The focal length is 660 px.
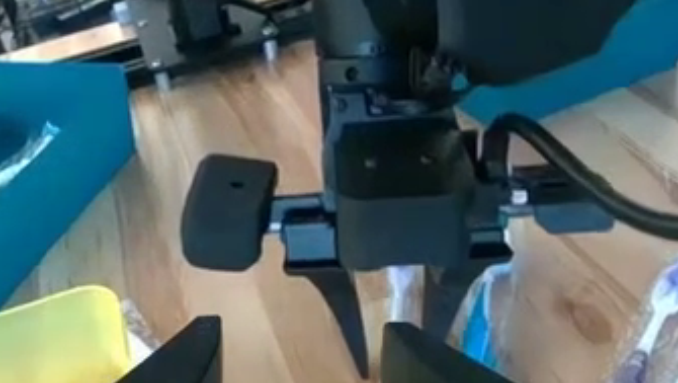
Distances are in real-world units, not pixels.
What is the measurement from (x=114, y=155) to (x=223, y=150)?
86 mm

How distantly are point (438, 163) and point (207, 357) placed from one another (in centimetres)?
16.9

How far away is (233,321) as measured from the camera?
1.221 feet

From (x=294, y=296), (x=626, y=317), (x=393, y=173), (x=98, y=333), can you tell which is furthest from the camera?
(x=294, y=296)

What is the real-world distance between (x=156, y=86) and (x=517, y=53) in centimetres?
48.9

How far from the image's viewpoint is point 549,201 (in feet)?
0.928

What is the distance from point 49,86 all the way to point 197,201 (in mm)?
306

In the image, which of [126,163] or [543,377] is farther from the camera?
[126,163]

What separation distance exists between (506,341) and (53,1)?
2.576 meters

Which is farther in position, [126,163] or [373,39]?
[126,163]

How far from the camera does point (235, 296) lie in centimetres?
38.8

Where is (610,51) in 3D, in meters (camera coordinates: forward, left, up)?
(0.499, -0.187, 0.096)

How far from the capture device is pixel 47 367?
0.323 metres

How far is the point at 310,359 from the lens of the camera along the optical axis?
346 mm

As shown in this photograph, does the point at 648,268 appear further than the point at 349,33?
Yes

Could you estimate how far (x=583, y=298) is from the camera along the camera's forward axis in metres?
0.364

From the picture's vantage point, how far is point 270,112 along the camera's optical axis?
562 millimetres

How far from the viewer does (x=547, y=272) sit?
0.383 metres

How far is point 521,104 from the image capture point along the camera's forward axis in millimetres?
489

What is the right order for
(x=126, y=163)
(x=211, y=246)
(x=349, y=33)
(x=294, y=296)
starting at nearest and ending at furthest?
(x=349, y=33), (x=211, y=246), (x=294, y=296), (x=126, y=163)

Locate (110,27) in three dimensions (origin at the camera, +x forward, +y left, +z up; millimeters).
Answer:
(735, 263, 188)

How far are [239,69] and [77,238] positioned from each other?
0.828 ft

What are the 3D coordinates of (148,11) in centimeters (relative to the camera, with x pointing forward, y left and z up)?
(70.9, 20.9, 19.6)
